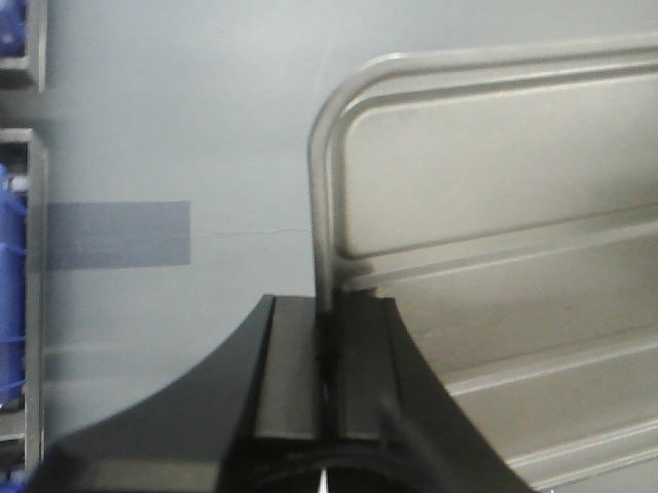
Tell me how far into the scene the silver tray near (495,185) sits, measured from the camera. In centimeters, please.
About 14.0 cm.
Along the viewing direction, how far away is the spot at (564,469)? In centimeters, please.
The spot at (564,469) sits about 16.9 cm away.
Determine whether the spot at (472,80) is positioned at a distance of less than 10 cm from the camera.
no
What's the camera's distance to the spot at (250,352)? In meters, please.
Its depth is about 0.088 m.
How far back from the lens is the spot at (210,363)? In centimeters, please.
The camera is 8.4 cm from the spot at (210,363).
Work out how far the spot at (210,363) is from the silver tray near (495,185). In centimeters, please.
That's roughly 9.3 cm.
